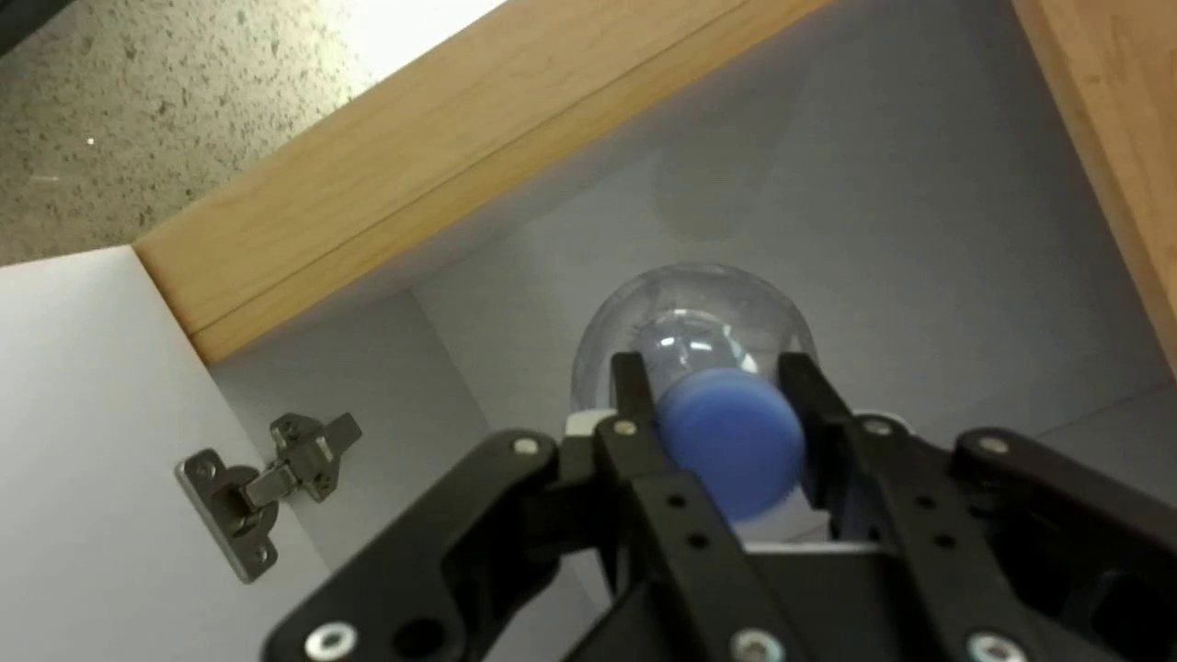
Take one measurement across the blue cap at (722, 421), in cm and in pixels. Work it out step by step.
Physical size: about 3.2 cm
Edges: (684, 379), (788, 495)
Apparent size = sqrt((788 - 684)^2 + (495 - 379)^2) = 156 px
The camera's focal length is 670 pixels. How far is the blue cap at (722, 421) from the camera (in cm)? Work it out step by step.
Distance from the camera = focal length * physical size / apparent size = 670 * 3.2 / 156 = 13.7 cm
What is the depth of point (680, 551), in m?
0.086
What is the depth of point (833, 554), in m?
0.094
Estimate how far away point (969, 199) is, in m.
0.529
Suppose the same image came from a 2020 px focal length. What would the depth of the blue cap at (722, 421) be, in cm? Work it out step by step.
Distance from the camera = focal length * physical size / apparent size = 2020 * 3.2 / 156 = 41.4 cm
